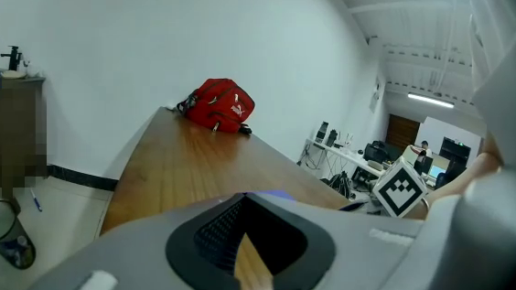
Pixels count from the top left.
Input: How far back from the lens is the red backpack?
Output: From the viewpoint of this photo, the red backpack is 28.1 inches away.
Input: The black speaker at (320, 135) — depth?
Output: The estimated depth of the black speaker at (320, 135) from the camera is 56.1 inches.
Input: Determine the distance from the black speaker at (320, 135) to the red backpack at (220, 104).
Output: Taking depth into account, the black speaker at (320, 135) and the red backpack at (220, 104) are 49.2 inches apart.
